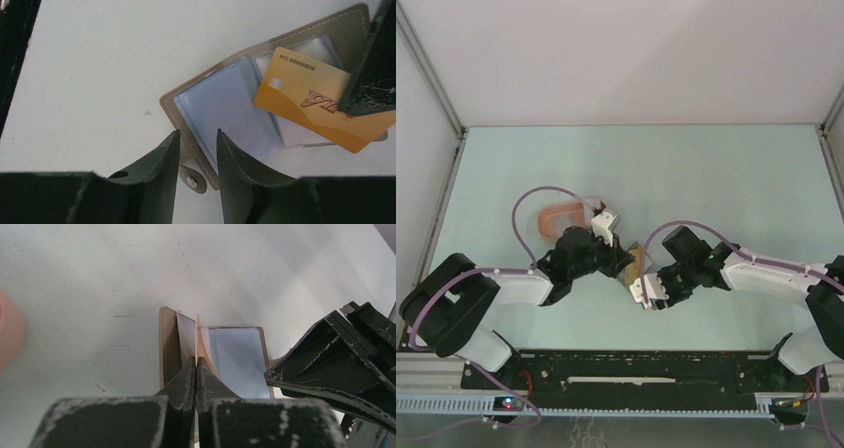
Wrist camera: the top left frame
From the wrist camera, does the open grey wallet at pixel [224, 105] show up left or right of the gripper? Right
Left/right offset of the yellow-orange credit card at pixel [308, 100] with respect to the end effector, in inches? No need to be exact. 3 in to the right
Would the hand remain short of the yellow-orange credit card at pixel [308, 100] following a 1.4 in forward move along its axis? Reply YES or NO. NO
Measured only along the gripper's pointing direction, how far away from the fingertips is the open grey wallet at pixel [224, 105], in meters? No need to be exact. Around 0.03 m
